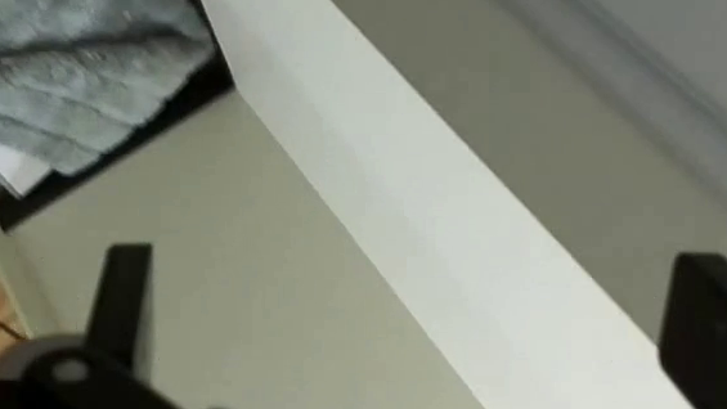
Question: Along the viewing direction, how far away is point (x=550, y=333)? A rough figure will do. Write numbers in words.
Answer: one hundred one centimetres

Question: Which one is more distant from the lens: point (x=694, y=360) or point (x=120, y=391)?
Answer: point (x=694, y=360)

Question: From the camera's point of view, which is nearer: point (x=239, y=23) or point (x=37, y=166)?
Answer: point (x=239, y=23)

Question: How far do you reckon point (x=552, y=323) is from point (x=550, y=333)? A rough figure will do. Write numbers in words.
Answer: three centimetres

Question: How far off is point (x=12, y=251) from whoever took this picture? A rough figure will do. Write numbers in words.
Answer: one hundred eighty-four centimetres

